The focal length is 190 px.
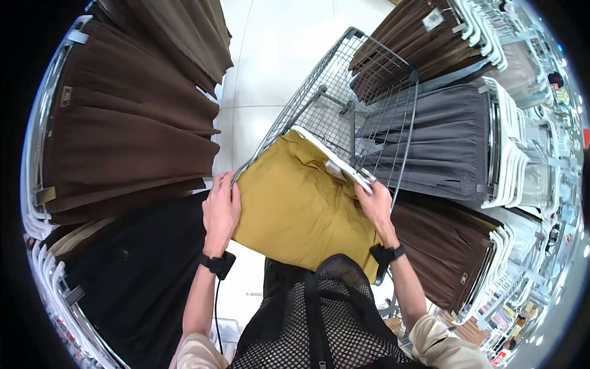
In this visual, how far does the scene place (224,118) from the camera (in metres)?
1.156

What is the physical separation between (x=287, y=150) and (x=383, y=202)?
12.71 inches

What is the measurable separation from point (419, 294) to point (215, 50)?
1.082 metres

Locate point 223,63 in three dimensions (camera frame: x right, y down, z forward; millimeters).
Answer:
(-425, -640, 711)

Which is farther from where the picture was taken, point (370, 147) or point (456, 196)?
point (370, 147)

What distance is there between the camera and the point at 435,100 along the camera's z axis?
0.486m

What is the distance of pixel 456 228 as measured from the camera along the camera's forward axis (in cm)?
49.8

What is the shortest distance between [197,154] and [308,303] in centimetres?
54.8

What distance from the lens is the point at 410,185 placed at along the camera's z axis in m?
0.621

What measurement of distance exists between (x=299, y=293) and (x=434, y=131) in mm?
630

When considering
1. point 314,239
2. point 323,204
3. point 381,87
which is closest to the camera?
point 314,239

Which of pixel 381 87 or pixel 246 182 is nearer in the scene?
pixel 246 182

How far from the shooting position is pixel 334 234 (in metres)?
0.440

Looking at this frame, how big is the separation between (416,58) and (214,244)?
884 mm

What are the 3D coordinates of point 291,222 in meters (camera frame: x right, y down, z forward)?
(-0.038, 0.069, 0.416)

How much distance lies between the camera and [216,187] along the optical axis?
36.9 cm

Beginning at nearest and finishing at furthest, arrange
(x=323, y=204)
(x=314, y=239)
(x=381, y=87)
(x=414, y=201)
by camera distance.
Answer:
(x=314, y=239), (x=323, y=204), (x=414, y=201), (x=381, y=87)

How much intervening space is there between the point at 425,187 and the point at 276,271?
21.47 inches

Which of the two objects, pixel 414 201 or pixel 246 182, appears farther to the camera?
pixel 414 201

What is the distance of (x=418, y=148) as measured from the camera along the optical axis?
597 millimetres

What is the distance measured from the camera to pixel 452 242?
49.2cm

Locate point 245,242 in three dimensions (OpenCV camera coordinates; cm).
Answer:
(-13.8, 11.0, 38.7)

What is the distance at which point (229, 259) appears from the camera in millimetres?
377
